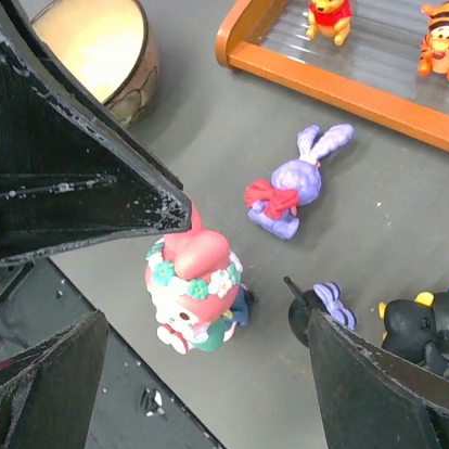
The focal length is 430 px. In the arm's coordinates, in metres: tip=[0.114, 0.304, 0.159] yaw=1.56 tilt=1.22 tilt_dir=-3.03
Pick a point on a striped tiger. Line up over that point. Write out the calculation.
Striped tiger: pixel (448, 42)
Where the gripper would land: (280, 363)
Gap right in the picture ~ 0.119 m
Gap up in the picture ~ 0.174 m
Picture right, in the arm's axes = (cos(yaw), sin(yaw)) = (cos(1.56), sin(1.56)) = (0.011, 1.000)
Picture up, in the arm's axes = (-sin(yaw), cos(yaw)) = (-1.000, 0.011)
Move = gap right * picture right + gap up * picture up = 0.119 * (0.011, 1.000) + 0.174 * (-1.000, 0.011) = (-0.173, 0.121) m
Goal = tip + move = (0.114, 0.304) + (-0.173, 0.121) = (-0.059, 0.425) m
Distance to move = sqrt((-0.173)**2 + 0.121**2) = 0.211 m
Lined up to begin with (within 0.02 m)? 0.211 >= 0.02, so no
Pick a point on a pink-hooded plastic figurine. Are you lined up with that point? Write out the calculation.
Pink-hooded plastic figurine: pixel (200, 295)
Where the gripper would land: (280, 363)
Gap right in the picture ~ -0.010 m
Gap up in the picture ~ 0.016 m
Picture right, in the arm's axes = (cos(yaw), sin(yaw)) = (cos(1.56), sin(1.56)) = (0.011, 1.000)
Picture up, in the arm's axes = (-sin(yaw), cos(yaw)) = (-1.000, 0.011)
Move = gap right * picture right + gap up * picture up = -0.010 * (0.011, 1.000) + 0.016 * (-1.000, 0.011) = (-0.016, -0.010) m
Goal = tip + move = (0.114, 0.304) + (-0.016, -0.010) = (0.098, 0.294) m
Distance to move = sqrt((-0.016)**2 + (-0.010)**2) = 0.019 m
Lined up (within 0.02 m)? 0.019 < 0.02, so yes
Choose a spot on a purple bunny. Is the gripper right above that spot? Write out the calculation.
Purple bunny: pixel (272, 201)
Where the gripper would land: (280, 363)
Gap right in the picture ~ 0.006 m
Gap up in the picture ~ 0.100 m
Picture right, in the arm's axes = (cos(yaw), sin(yaw)) = (cos(1.56), sin(1.56)) = (0.011, 1.000)
Picture up, in the arm's axes = (-sin(yaw), cos(yaw)) = (-1.000, 0.011)
Move = gap right * picture right + gap up * picture up = 0.006 * (0.011, 1.000) + 0.100 * (-1.000, 0.011) = (-0.100, 0.007) m
Goal = tip + move = (0.114, 0.304) + (-0.100, 0.007) = (0.014, 0.311) m
Distance to move = sqrt((-0.100)**2 + 0.007**2) = 0.100 m
Lined up (within 0.02 m)? 0.100 >= 0.02, so no
